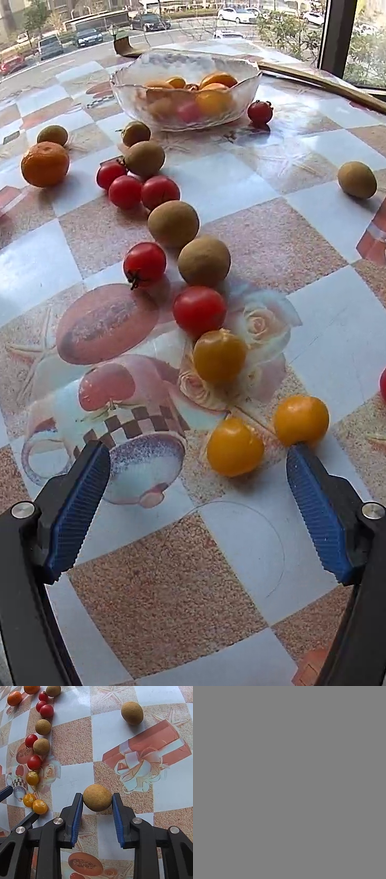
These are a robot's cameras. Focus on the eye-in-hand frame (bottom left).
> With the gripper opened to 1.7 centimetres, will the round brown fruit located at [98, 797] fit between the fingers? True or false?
false
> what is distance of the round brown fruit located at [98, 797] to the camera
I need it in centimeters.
11 centimetres
